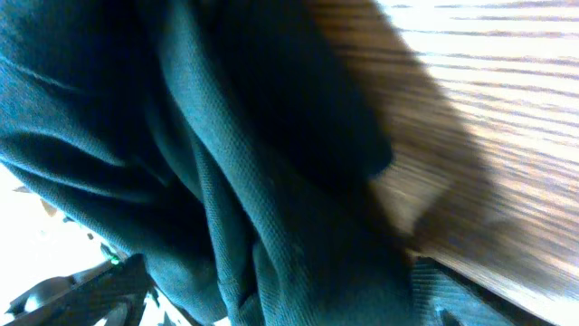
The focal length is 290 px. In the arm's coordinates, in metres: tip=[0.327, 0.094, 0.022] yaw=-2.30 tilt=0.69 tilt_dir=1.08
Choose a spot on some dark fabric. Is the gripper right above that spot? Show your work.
Dark fabric: pixel (202, 166)
Where the gripper would land: (286, 270)
Offset right in the picture ≈ -0.033 m
Offset up in the picture ≈ 0.028 m
Picture right, in the arm's axes = (cos(yaw), sin(yaw)) = (cos(-2.30), sin(-2.30)) = (-0.666, -0.746)
Picture up, in the arm's axes = (-sin(yaw), cos(yaw)) = (0.746, -0.666)
Move = offset right × picture right + offset up × picture up = -0.033 × (-0.666, -0.746) + 0.028 × (0.746, -0.666) = (0.043, 0.006) m
New position = tip + move = (0.327, 0.094) + (0.043, 0.006) = (0.370, 0.100) m
Length of the move = √(0.043² + 0.006²) = 0.043 m
Lined up (within 0.02 m)? 0.043 ≥ 0.02, so no
